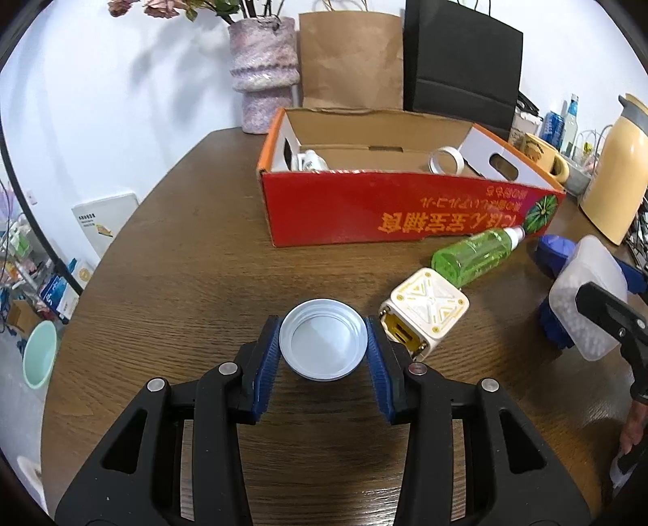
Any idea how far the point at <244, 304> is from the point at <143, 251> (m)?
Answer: 0.139 m
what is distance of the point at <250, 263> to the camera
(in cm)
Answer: 19.4 cm
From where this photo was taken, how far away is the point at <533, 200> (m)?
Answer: 0.180 m
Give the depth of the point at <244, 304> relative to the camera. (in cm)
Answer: 16.7 cm
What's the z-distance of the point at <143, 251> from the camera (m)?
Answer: 0.206 m
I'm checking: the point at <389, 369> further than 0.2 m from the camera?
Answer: no
